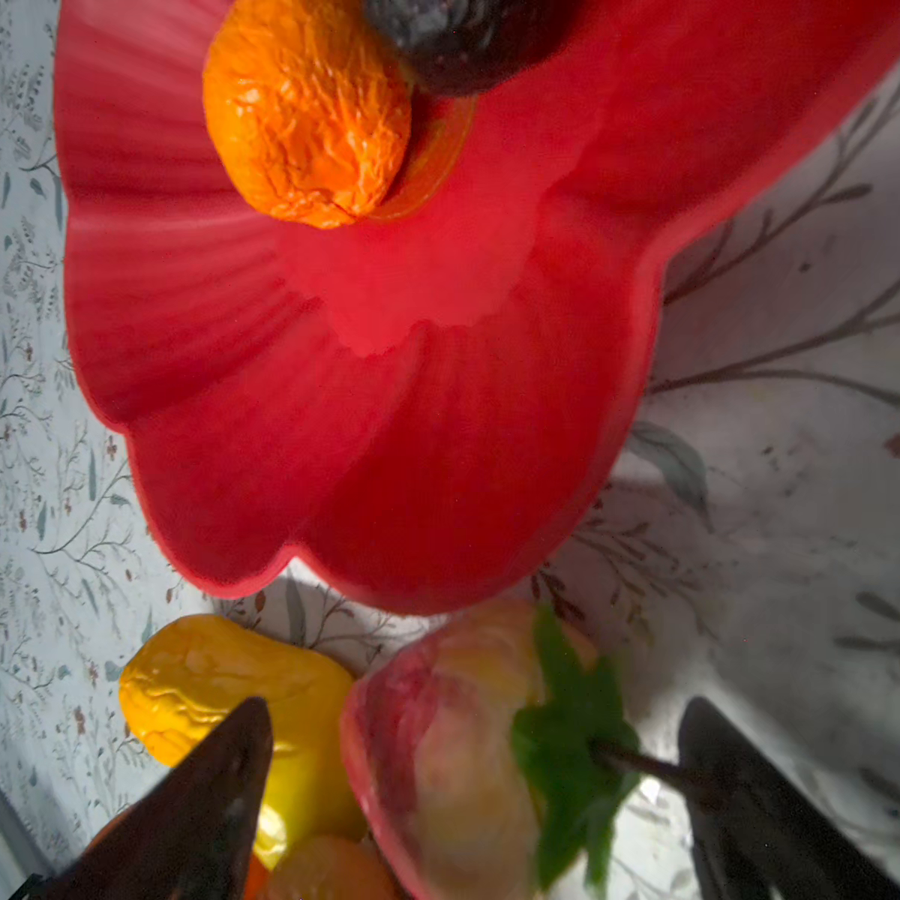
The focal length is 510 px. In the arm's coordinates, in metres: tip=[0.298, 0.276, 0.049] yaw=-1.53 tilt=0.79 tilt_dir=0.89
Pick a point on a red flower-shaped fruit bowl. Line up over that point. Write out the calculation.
Red flower-shaped fruit bowl: at (369, 391)
Where the gripper would land: (471, 726)
Offset right in the picture ~ -0.057 m
Offset up in the picture ~ 0.064 m
Picture right, in the arm's axes = (cos(yaw), sin(yaw)) = (cos(-1.53), sin(-1.53)) = (0.041, -0.999)
Picture up, in the arm's axes = (-sin(yaw), cos(yaw)) = (0.999, 0.041)
Move = offset right * picture right + offset up * picture up = -0.057 * (0.041, -0.999) + 0.064 * (0.999, 0.041) = (0.062, 0.060) m
New position = tip + move = (0.298, 0.276) + (0.062, 0.060) = (0.360, 0.336) m
Length of the move = sqrt(0.062**2 + 0.060**2) = 0.086 m
Lined up already (within 0.02 m)? 0.086 >= 0.02, so no
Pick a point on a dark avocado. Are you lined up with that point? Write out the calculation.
Dark avocado: at (464, 45)
Where the gripper would land: (471, 726)
Offset right in the picture ~ 0.002 m
Offset up in the picture ~ 0.118 m
Picture right, in the arm's axes = (cos(yaw), sin(yaw)) = (cos(-1.53), sin(-1.53)) = (0.041, -0.999)
Picture up, in the arm's axes = (-sin(yaw), cos(yaw)) = (0.999, 0.041)
Move = offset right * picture right + offset up * picture up = 0.002 * (0.041, -0.999) + 0.118 * (0.999, 0.041) = (0.118, 0.003) m
New position = tip + move = (0.298, 0.276) + (0.118, 0.003) = (0.416, 0.279) m
Length of the move = sqrt(0.118**2 + 0.003**2) = 0.118 m
Lined up (within 0.02 m)? 0.118 >= 0.02, so no
